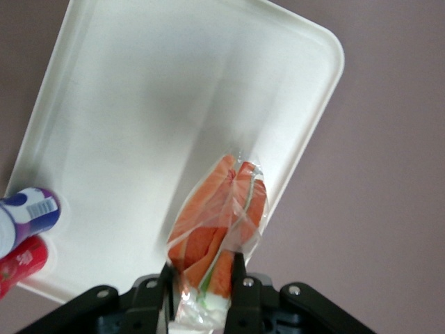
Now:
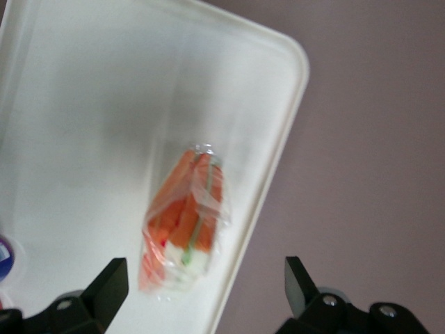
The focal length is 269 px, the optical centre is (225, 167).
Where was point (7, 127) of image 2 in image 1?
[65, 96]
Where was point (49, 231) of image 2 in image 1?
[91, 191]
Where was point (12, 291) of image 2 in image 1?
[56, 240]
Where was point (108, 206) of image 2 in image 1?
[144, 175]
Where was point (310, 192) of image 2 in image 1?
[333, 183]
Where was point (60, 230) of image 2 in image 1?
[100, 192]
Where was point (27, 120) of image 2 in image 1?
[81, 90]
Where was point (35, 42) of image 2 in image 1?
[95, 21]
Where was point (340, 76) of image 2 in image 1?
[376, 73]
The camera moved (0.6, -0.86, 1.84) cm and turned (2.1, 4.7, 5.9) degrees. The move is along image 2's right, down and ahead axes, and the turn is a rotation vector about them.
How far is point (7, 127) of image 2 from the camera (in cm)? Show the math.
In image 1: (65, 96)
Lens distortion: small
Without the rotation = (65, 96) rotated by (-2.1, -4.7, -5.9) degrees = (29, 122)
Shift in x = 29 - 7 = 22 px
Pixels from centre = 29 - 225 = -196 px
Depth = (focal length · move right - pixels from centre · move ahead) / shift = (269 · 0.6 - (-196) · 1.84) / 22 = (161.4 - (-360.64)) / 22 = 522.04 / 22 = 23.7 cm
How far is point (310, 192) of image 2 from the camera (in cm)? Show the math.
In image 1: (333, 183)
Lens distortion: small
Without the rotation = (333, 183) rotated by (-2.1, -4.7, -5.9) degrees = (310, 183)
Shift in y = 183 - 192 = -9 px, too small to triangulate
Estimated depth ≈ 27.4 cm
